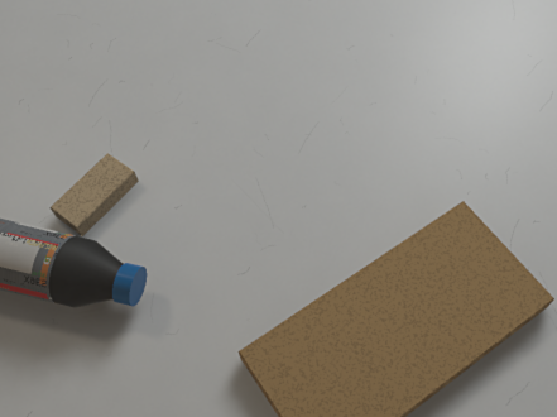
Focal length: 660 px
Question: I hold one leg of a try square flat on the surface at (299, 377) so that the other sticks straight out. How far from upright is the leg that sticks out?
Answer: 0 degrees.

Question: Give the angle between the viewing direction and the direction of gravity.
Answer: 29 degrees.

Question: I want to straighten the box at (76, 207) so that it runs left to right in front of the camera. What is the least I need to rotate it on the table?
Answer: 52 degrees.

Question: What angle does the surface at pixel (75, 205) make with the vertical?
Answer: 90 degrees.

